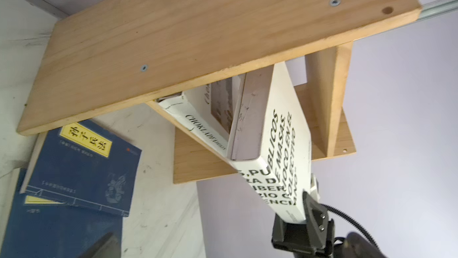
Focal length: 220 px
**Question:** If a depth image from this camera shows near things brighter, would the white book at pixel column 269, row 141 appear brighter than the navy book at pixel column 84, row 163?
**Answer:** yes

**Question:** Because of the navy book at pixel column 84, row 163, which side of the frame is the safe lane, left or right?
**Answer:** right

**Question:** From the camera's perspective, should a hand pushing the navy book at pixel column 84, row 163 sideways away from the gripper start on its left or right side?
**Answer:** right

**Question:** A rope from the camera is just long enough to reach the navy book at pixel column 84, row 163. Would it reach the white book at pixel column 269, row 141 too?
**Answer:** yes

